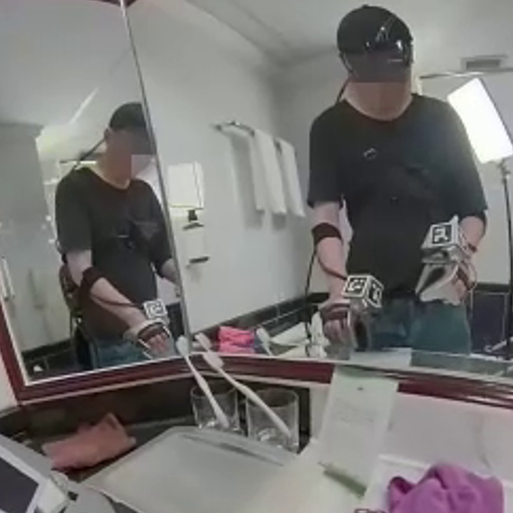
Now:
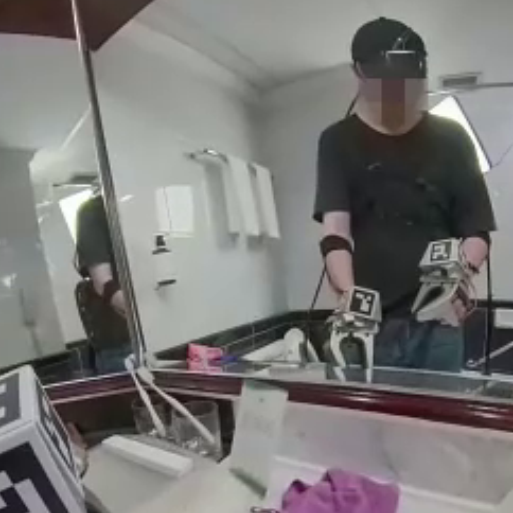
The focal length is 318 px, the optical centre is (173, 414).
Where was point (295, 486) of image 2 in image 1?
[396, 484]
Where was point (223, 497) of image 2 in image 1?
[320, 496]
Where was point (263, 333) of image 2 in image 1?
[287, 315]
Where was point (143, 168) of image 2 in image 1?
[173, 139]
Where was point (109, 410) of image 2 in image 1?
[154, 398]
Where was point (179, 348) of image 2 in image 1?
[210, 330]
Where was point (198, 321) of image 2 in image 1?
[227, 301]
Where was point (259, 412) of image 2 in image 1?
[358, 402]
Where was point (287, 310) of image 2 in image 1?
[308, 292]
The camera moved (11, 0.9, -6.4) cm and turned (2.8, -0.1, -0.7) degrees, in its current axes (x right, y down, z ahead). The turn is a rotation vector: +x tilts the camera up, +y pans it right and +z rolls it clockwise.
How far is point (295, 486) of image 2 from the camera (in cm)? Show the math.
In image 1: (396, 484)
Lens distortion: too large to triangulate
Depth by eye ≈ 40.1 cm
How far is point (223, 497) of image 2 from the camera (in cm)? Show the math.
In image 1: (320, 496)
Lens distortion: too large to triangulate
Depth by eye ≈ 43.6 cm
